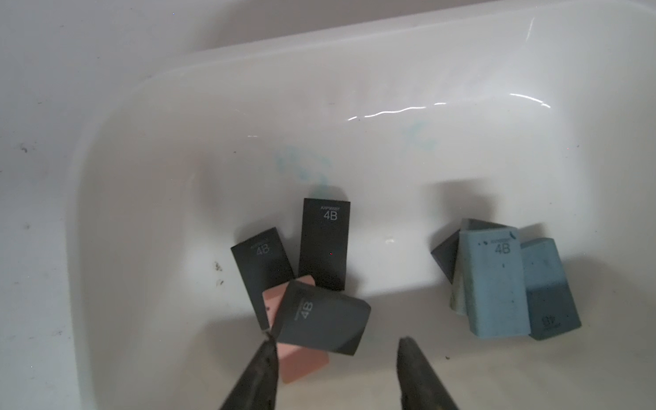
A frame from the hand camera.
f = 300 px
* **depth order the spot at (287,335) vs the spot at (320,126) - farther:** The spot at (320,126).
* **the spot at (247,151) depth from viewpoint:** 169 mm.
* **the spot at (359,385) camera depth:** 169 mm.
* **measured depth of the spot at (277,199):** 169 mm.
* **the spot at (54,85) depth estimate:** 177 mm.
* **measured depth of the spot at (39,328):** 176 mm.
